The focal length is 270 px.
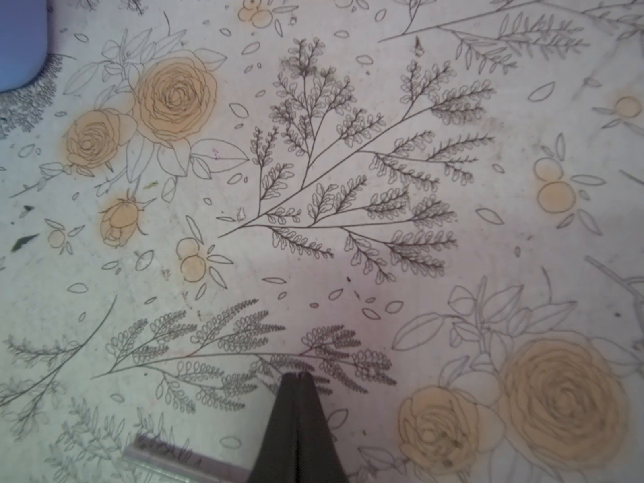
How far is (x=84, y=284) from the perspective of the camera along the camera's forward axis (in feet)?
0.344

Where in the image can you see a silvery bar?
(167, 456)

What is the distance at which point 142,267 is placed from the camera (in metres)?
0.105

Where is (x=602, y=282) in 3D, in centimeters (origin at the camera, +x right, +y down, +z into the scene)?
(9.6, 1.3, 10.3)

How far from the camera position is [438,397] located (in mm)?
99

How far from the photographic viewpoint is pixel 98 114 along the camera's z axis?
0.114 meters

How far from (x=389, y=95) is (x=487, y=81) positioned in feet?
0.126

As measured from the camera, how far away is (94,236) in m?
0.107

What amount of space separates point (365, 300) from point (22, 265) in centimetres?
14.6

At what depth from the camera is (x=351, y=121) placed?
0.366ft

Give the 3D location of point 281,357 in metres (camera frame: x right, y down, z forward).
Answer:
(-0.016, 0.040, 0.101)

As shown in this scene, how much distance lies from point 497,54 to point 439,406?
0.420ft

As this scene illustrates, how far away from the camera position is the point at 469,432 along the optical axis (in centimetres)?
9.8

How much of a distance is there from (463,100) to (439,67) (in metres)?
0.016

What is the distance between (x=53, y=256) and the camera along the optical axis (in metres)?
0.106
